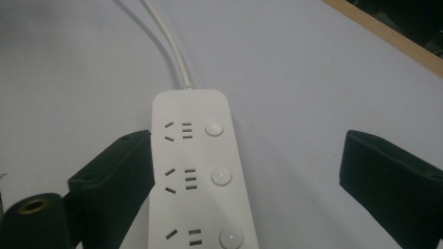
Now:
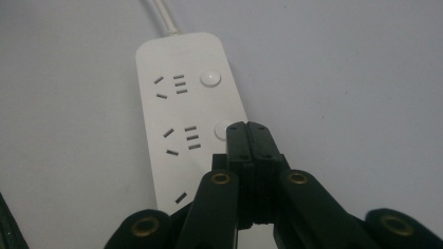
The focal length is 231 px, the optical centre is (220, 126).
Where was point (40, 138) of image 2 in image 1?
[53, 162]
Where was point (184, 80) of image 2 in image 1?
[191, 128]
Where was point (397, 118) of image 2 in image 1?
hidden
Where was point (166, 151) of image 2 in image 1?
[165, 188]
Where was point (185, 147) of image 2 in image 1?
[183, 186]
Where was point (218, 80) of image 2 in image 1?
[220, 131]
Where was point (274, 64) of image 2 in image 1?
[272, 123]
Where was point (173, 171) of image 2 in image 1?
[169, 207]
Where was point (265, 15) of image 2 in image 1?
[269, 81]
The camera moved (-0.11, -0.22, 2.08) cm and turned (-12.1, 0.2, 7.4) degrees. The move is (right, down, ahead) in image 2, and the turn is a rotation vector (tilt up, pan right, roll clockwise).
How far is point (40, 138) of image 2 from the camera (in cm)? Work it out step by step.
Same point in image 1: (53, 162)
Lens distortion: small
Corrected for the turn = (53, 162) rotated by (12.1, -0.2, -7.4) degrees = (58, 134)
Shift in x = 58 - 40 = 18 px
Pixels from centre = 58 - 220 = -162 px
Depth = (focal length * move right - pixels from centre * move ahead) / shift = (231 * (-0.11) - (-162) * 2.08) / 18 = (-25.41 - (-336.96)) / 18 = 311.55 / 18 = 17.3 cm
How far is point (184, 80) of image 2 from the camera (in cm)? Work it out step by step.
Same point in image 1: (191, 128)
Lens distortion: small
Corrected for the turn = (191, 128) rotated by (12.1, -0.2, -7.4) degrees = (187, 83)
Shift in x = 187 - 184 = 3 px, too small to triangulate
Depth: about 16.5 cm
